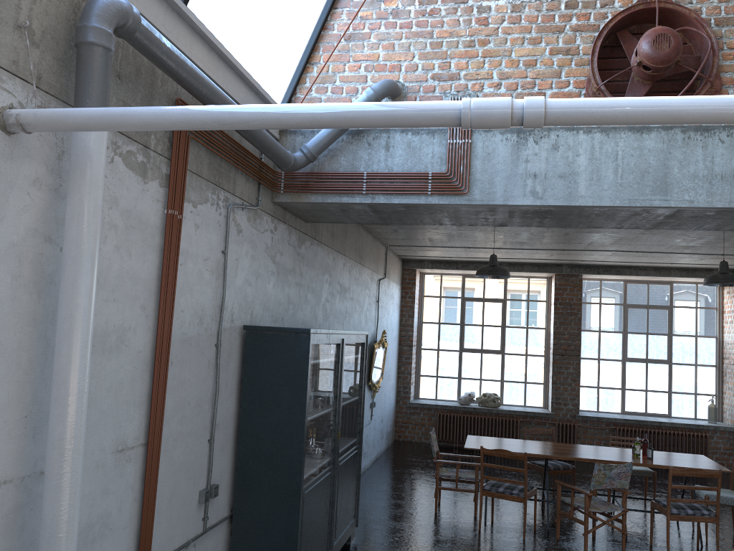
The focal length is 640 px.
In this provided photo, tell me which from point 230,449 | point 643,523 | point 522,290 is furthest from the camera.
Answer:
point 522,290

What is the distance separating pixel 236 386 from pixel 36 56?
3.02m

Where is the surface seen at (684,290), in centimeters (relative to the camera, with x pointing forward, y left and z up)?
(1350, -675, -31)

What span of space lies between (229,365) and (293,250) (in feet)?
5.83

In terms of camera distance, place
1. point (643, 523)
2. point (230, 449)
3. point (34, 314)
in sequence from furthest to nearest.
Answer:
point (643, 523) > point (230, 449) > point (34, 314)

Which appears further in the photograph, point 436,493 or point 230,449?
point 436,493

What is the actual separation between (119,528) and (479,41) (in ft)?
15.5

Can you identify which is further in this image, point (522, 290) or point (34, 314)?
point (522, 290)

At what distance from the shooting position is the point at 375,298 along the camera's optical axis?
1097 cm

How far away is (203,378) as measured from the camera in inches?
180

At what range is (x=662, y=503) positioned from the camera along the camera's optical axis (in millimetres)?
7242

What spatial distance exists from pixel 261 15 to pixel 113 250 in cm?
251

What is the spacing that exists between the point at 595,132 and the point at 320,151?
91.1 inches

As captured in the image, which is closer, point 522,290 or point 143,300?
point 143,300

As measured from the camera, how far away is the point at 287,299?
6334 millimetres

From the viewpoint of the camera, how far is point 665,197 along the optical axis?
5117mm

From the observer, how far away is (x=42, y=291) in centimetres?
291

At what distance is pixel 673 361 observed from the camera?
44.0ft

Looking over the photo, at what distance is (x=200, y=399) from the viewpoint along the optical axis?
4.51m

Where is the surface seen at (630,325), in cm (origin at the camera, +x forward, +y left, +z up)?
(1366, -566, -107)

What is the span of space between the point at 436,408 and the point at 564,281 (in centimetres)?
378

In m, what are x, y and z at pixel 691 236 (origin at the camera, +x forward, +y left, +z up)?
(9.10, -4.64, 0.56)

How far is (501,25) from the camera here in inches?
221
